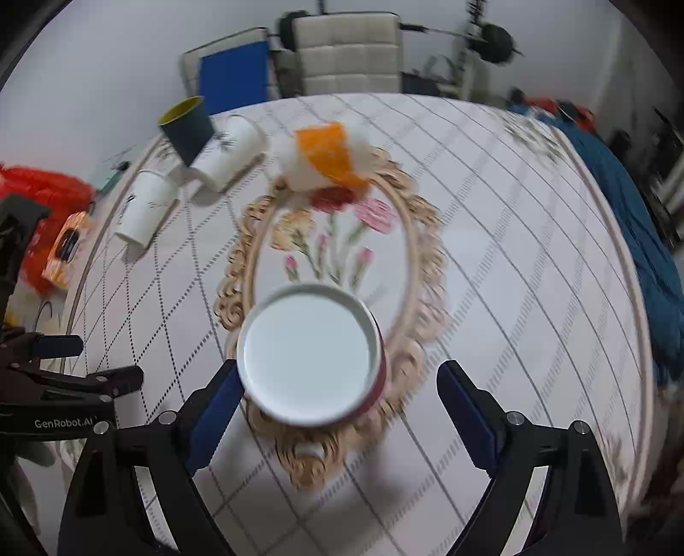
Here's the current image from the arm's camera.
Query: Could you work out the distance between the surface at [452, 144] and the surface at [454, 269]?
Result: About 224 mm
Query: For the surface at [143, 156] and the surface at [498, 221], how much farther from the camera is the first?
Result: About 133 mm
Query: Which of these two is further from the camera: the surface at [161, 365], the surface at [452, 144]?
Result: The surface at [452, 144]
